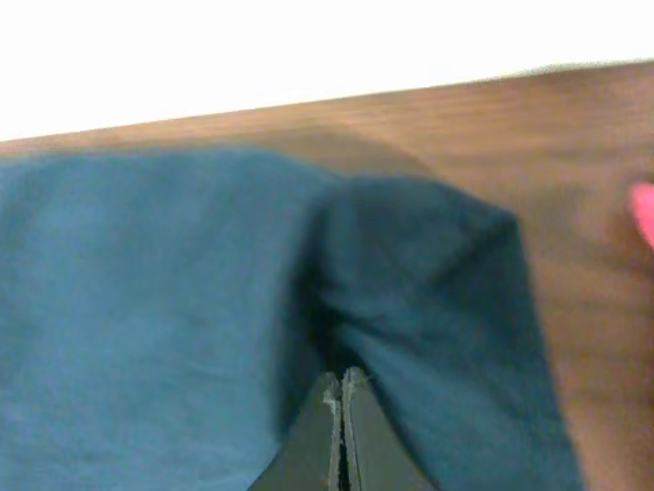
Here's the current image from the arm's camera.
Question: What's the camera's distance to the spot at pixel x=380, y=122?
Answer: 21.9 centimeters

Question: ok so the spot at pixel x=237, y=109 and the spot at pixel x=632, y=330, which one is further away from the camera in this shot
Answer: the spot at pixel x=237, y=109

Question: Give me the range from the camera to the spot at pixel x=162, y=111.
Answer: 24.5 centimeters

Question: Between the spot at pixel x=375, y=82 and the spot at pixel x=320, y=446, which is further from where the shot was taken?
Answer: the spot at pixel x=375, y=82

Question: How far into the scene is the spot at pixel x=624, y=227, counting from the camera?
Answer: 18.4 centimeters

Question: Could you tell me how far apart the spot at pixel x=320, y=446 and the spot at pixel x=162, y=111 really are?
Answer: 22.6 centimeters

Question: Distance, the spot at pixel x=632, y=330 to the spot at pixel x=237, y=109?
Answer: 21.2 centimeters

